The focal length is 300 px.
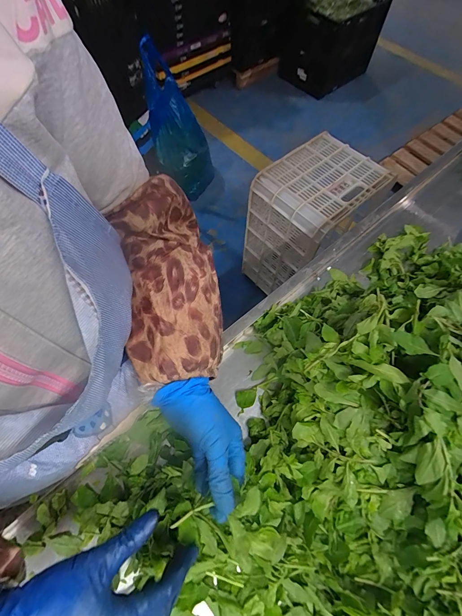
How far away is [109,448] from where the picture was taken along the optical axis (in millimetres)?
376

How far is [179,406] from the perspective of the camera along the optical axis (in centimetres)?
27.4

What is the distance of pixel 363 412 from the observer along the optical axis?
31.9 cm

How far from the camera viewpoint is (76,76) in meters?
0.202

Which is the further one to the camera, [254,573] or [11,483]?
[254,573]

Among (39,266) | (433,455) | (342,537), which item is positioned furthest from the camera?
(342,537)

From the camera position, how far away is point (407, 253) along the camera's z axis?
532 millimetres

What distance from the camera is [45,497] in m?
0.356

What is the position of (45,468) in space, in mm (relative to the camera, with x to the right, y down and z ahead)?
(-182, 157, 288)

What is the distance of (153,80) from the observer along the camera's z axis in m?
1.203

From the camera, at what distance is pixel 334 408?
0.332 meters

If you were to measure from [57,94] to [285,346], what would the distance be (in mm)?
351

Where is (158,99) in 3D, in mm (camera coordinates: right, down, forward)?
(-310, -894, 1264)

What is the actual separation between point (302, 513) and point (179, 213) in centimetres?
35.8

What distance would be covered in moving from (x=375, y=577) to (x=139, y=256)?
15.38 inches

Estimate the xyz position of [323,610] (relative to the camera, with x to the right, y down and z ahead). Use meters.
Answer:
(0.094, 0.307, 0.299)

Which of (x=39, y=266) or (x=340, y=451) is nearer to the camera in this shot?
(x=39, y=266)

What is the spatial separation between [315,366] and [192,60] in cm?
197.1

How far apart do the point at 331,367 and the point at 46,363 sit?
0.282m

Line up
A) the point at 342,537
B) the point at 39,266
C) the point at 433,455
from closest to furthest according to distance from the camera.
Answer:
1. the point at 39,266
2. the point at 433,455
3. the point at 342,537

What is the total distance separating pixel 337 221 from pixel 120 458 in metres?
0.816

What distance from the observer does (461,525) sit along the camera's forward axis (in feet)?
0.816

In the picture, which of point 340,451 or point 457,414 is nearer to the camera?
point 457,414
